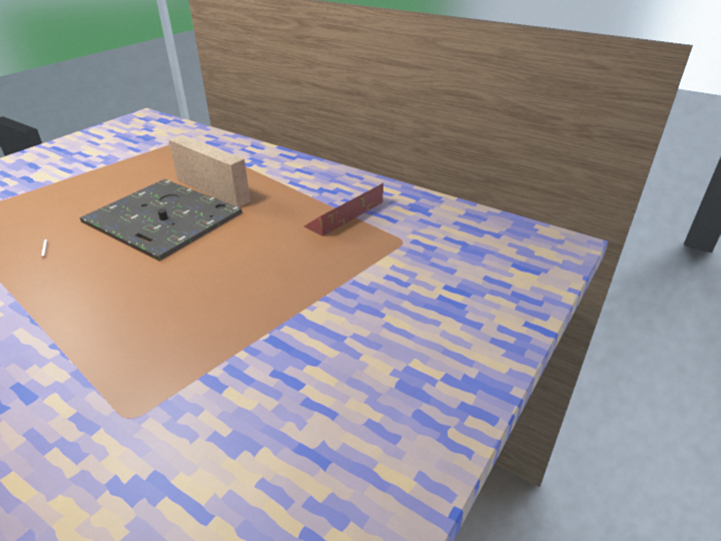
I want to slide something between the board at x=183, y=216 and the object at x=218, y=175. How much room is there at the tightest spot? 6 millimeters
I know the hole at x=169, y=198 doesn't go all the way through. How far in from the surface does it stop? 3 millimeters
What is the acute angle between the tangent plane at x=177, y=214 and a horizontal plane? 0 deg
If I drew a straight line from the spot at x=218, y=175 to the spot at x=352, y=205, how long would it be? 225 millimeters
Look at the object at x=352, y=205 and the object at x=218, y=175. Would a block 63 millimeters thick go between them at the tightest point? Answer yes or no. yes
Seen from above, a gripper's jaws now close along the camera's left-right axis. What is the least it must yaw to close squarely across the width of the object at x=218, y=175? 51 deg
